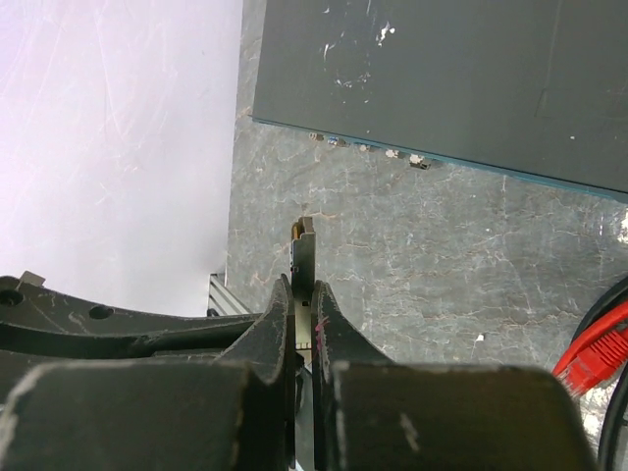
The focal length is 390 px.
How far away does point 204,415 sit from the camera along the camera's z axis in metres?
0.032

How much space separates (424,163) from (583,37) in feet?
0.412

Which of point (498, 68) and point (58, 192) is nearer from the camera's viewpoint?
point (498, 68)

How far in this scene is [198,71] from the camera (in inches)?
27.87

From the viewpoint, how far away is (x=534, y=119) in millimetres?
186

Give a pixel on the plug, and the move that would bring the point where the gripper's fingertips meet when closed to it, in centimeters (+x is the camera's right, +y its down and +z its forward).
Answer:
[303,245], offset (-0.1, -1.8, -1.9)

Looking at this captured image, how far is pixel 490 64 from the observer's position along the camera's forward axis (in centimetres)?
20.7

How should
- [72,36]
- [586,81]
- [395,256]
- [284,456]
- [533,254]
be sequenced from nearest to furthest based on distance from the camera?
[284,456] < [586,81] < [533,254] < [395,256] < [72,36]

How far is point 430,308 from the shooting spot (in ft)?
0.976

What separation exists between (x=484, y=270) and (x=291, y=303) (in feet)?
0.609

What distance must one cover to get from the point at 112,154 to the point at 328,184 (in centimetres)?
45.4

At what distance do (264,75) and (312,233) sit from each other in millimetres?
395

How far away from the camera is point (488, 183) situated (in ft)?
0.835

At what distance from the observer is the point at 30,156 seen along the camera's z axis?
24.23 inches

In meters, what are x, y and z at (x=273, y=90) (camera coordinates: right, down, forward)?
(-0.045, -0.170, 0.448)

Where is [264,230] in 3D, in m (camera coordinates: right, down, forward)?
(-0.071, -0.009, 0.571)

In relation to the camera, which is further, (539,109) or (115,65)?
(115,65)

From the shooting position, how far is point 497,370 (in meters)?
0.034
